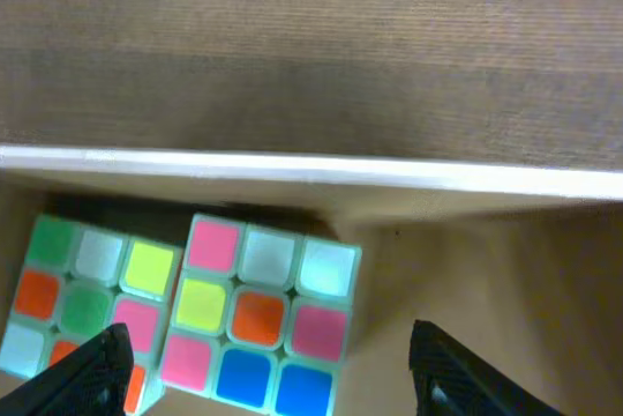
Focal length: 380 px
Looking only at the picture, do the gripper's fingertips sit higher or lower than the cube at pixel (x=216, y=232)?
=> lower
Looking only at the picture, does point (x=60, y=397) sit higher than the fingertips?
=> no
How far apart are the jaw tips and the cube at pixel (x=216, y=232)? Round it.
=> 4cm
